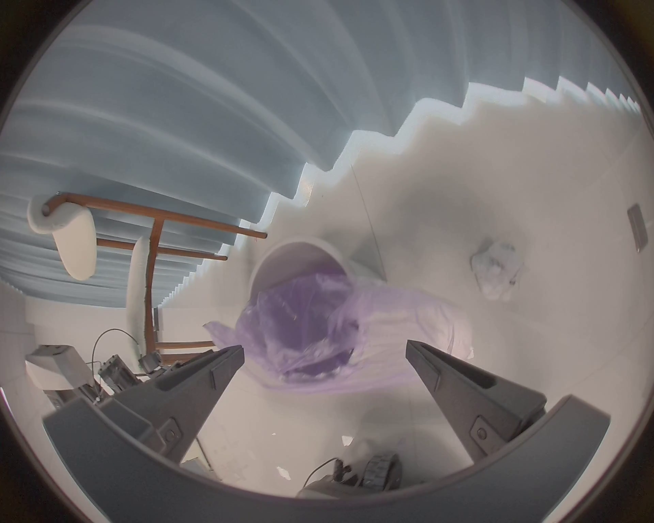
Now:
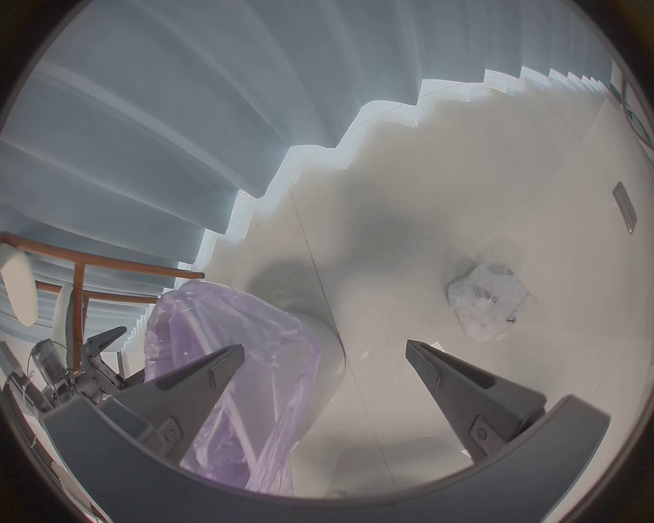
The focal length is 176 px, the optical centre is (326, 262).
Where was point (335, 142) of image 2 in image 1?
[393, 132]
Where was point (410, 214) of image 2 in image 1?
[450, 198]
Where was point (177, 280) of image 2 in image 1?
[238, 236]
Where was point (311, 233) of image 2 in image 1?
[371, 205]
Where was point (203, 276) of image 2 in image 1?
[266, 236]
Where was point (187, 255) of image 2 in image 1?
[253, 215]
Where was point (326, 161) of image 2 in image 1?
[385, 147]
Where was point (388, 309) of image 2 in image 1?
[426, 267]
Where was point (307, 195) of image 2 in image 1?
[367, 174]
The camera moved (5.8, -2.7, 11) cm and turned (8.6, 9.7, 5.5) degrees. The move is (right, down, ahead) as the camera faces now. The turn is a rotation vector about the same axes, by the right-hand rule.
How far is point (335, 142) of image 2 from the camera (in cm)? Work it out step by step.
Same point in image 1: (393, 132)
Lens distortion: too large to triangulate
Estimated depth ~ 33.4 cm
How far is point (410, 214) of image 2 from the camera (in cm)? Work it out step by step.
Same point in image 1: (450, 198)
Lens distortion: too large to triangulate
Estimated depth ~ 28.5 cm
